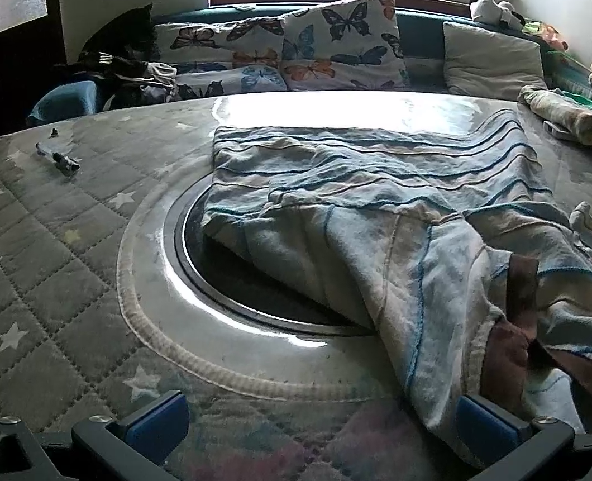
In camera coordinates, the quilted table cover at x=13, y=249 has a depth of 29.5 cm.
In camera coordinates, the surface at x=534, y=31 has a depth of 197.5 cm.
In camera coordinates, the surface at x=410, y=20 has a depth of 186.0 cm.
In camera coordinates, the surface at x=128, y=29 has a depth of 164.7 cm.
